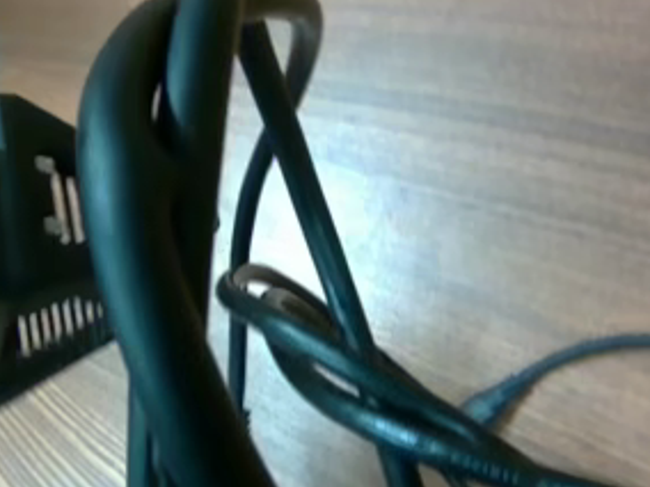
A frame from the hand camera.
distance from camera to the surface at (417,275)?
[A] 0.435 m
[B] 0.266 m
[A] 0.435 m

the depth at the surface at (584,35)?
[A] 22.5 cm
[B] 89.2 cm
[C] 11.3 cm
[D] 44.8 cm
[D] 44.8 cm

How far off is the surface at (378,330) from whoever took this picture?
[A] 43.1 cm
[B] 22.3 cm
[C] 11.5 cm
[A] 43.1 cm

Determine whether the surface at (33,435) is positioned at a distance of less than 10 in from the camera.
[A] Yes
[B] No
[B] No

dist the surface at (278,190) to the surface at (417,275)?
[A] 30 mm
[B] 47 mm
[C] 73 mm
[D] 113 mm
[D] 113 mm

